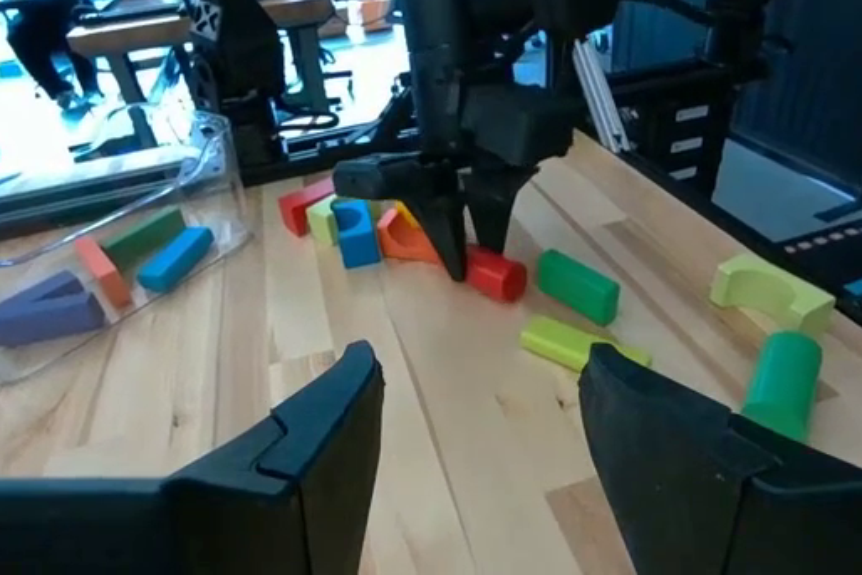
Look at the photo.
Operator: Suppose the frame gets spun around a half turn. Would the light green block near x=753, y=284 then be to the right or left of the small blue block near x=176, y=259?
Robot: left
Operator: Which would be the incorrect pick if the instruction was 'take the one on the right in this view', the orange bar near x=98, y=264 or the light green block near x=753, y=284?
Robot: the orange bar
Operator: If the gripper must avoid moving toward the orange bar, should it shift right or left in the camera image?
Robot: right
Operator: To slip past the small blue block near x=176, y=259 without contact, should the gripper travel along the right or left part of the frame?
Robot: right
